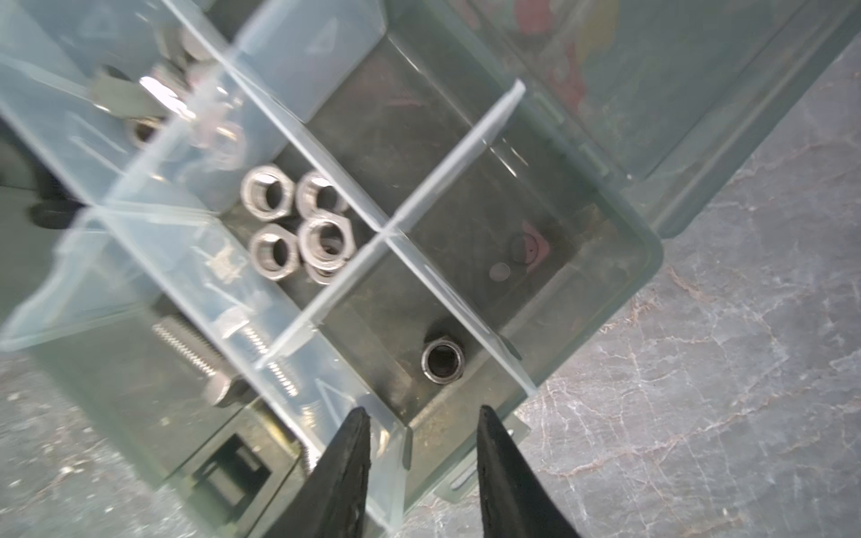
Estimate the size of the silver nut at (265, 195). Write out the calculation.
Physical size: about 2.5 cm
Edge pixels: (262, 220), (271, 165)
Size in the image = sqrt((271 - 262)^2 + (220 - 165)^2) = 56 px
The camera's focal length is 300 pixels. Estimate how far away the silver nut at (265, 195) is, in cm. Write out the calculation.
Depth = focal length * physical size / size in the image = 300 * 2.5 / 56 = 13.4 cm
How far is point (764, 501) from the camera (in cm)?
15.5
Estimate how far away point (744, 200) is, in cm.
14.9
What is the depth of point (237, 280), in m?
0.13
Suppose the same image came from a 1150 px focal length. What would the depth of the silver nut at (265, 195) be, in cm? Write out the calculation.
Depth = focal length * physical size / size in the image = 1150 * 2.5 / 56 = 51.3 cm
